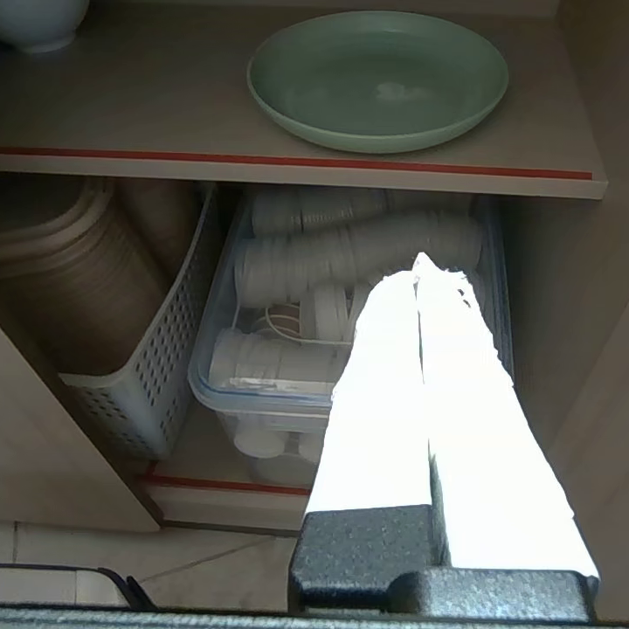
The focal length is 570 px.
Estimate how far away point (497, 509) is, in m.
0.070
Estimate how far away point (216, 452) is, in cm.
68.9
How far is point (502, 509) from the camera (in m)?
0.070
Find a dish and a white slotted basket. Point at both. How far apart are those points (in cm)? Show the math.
Dish: pixel (378, 79), depth ≈ 47.2 cm
White slotted basket: pixel (146, 366), depth ≈ 59.7 cm
Difference across the image ≈ 35.1 cm
Depth difference = 59.7 − 47.2 = 12.5 cm
Straight-line distance = √(difference across the image² + depth difference²) = √(35.1² + 12.5²) = 37.3 cm
